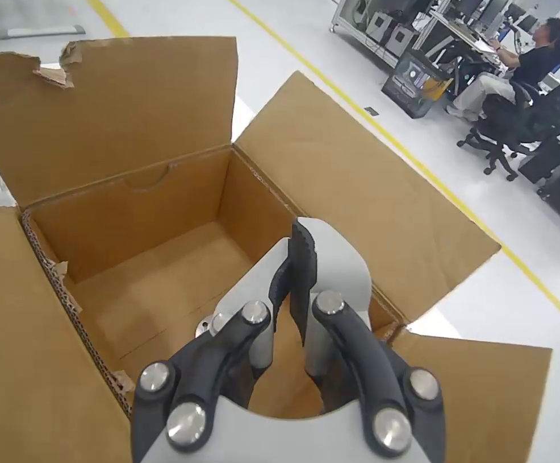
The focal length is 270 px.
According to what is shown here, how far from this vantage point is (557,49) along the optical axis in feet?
6.893

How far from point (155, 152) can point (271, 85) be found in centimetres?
202.6

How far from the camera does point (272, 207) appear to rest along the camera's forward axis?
35.4 cm

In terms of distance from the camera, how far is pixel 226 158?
14.60 inches

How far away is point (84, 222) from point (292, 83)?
0.282 m

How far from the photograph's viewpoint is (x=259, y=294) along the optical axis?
0.317ft

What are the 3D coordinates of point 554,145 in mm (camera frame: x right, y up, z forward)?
(2561, 815, 2314)

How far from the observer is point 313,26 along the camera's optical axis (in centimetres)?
294.0

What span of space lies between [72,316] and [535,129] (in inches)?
128.26

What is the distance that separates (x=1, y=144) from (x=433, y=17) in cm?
320.3

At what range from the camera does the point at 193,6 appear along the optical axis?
2.393 meters

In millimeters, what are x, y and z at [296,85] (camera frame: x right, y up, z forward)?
(17, 179, 341)

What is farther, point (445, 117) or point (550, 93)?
point (445, 117)

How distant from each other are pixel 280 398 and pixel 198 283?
0.631 feet

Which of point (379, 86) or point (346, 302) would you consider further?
point (379, 86)

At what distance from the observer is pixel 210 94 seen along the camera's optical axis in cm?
29.7

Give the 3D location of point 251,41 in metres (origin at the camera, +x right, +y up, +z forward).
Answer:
(-0.254, 1.602, 2.337)

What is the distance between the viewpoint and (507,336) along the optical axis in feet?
4.212

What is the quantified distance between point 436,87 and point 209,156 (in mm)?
2730

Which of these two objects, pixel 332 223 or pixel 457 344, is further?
pixel 332 223

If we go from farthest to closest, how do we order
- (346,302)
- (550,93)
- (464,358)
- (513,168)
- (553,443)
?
(513,168) → (550,93) → (553,443) → (464,358) → (346,302)

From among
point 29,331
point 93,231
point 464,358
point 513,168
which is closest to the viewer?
point 29,331

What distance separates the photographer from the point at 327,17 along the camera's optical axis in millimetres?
3252
